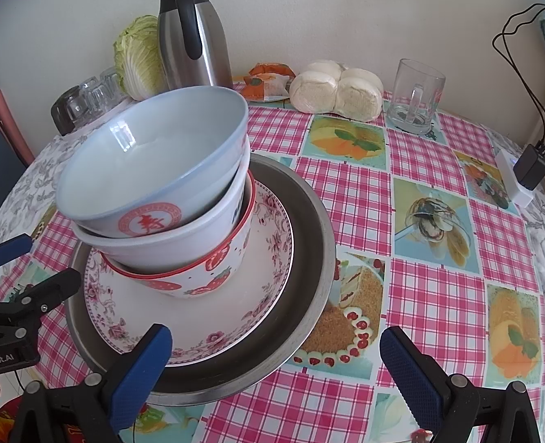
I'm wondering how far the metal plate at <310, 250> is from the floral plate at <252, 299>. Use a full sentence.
The direct distance between the floral plate at <252, 299> and the metal plate at <310, 250> works out to 2.1 in.
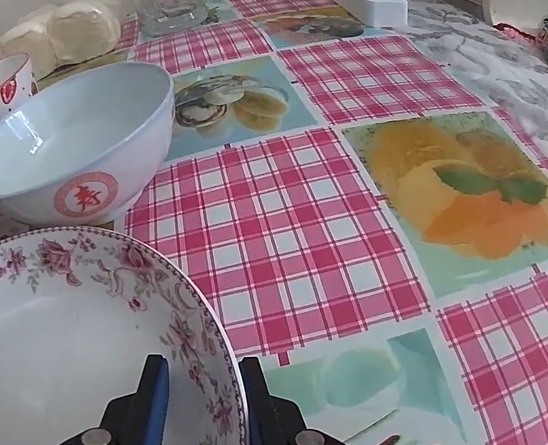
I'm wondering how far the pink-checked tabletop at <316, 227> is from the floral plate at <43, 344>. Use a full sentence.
The direct distance between the floral plate at <43, 344> and the pink-checked tabletop at <316, 227> works out to 5.0 in.
